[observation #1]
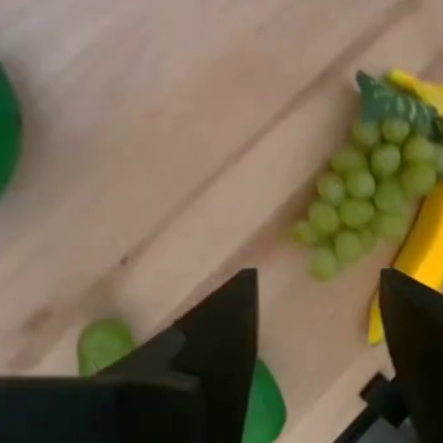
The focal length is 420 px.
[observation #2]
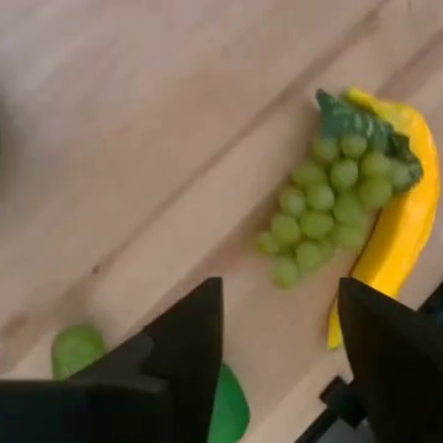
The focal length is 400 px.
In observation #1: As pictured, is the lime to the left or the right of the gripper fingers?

left

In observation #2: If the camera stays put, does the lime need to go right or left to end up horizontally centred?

right

